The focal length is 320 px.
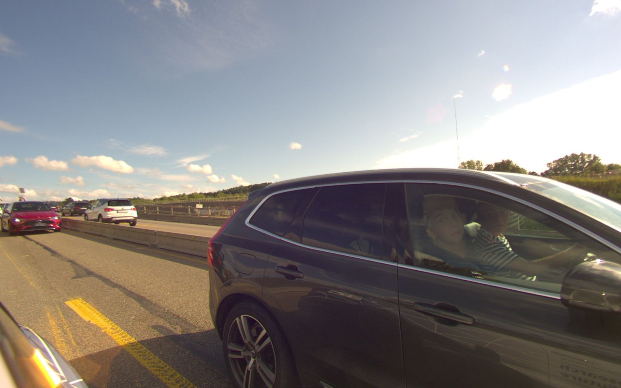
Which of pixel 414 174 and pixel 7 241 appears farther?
pixel 7 241

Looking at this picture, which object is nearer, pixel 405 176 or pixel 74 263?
pixel 405 176

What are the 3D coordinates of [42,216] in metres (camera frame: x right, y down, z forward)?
(-12.23, 1.08, 14.99)

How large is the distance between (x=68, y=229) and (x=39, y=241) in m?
5.34

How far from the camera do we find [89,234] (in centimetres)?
1396

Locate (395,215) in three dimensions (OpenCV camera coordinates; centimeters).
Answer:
(73, 18, 262)

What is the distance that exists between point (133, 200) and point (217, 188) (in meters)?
15.4

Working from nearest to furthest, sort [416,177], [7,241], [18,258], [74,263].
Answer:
[416,177] → [74,263] → [18,258] → [7,241]

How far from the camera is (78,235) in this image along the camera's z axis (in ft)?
45.0

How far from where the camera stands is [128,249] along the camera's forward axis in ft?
30.8

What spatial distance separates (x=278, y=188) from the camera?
2.48 m

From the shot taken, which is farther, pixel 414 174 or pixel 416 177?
pixel 416 177

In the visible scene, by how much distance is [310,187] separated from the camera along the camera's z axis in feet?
7.49

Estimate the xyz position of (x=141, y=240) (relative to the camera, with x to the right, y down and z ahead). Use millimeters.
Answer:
(-5335, 1501, 10462)

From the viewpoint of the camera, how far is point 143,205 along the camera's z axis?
1662cm

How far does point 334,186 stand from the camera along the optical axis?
2116 mm

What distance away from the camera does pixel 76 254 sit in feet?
28.9

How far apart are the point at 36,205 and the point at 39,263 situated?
11.6 meters

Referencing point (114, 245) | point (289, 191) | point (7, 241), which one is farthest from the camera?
point (7, 241)

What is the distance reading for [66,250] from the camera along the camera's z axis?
9689 mm

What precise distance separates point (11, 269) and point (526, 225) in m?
9.48

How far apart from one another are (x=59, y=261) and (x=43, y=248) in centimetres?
316

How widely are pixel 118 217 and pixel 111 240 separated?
159 inches
